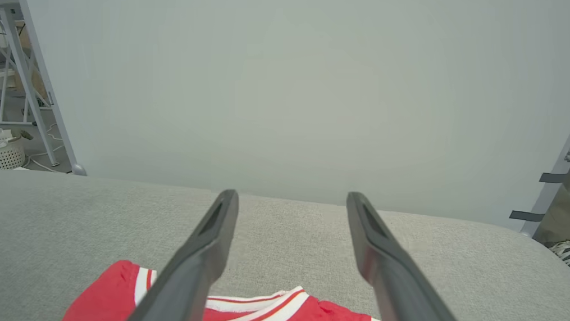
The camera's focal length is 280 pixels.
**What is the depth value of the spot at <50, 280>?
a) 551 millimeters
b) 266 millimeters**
b

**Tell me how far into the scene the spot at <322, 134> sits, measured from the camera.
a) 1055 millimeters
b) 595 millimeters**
b

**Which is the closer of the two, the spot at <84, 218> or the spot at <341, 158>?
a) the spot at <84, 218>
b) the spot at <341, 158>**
a

